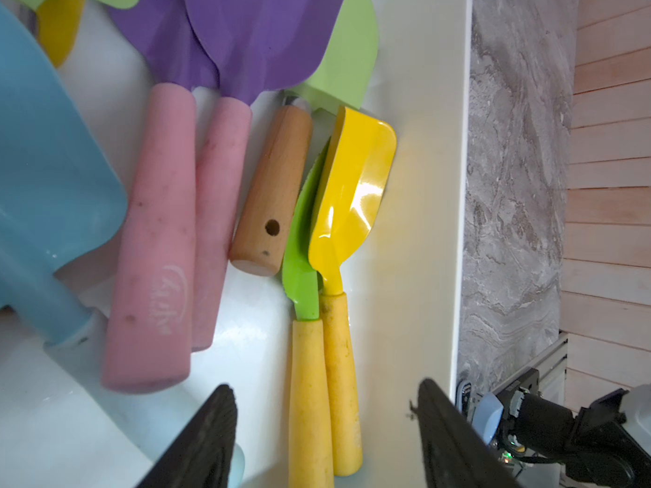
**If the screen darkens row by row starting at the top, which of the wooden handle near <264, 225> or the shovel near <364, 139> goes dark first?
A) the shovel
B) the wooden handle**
A

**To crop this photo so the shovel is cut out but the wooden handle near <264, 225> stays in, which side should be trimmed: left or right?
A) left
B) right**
B

